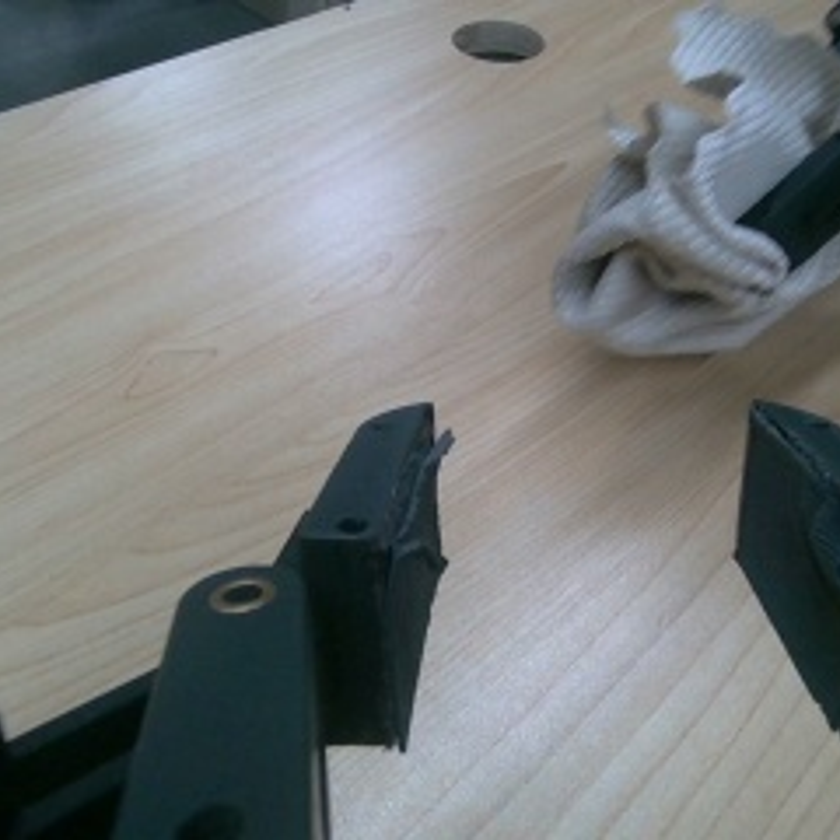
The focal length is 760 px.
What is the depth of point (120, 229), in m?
0.284
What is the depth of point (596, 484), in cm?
22.5
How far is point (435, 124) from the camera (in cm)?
34.5
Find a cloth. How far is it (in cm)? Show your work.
Pixel: (673, 281)
Edge pixels: (640, 354), (831, 49)
Size in the image = sqrt((831 - 640)**2 + (354 - 49)**2) = 360 px
True size ~ 9.6 cm
Distance from the camera = focal length * true size / size in the image = 760 * 9.6 / 360 = 20.3 cm
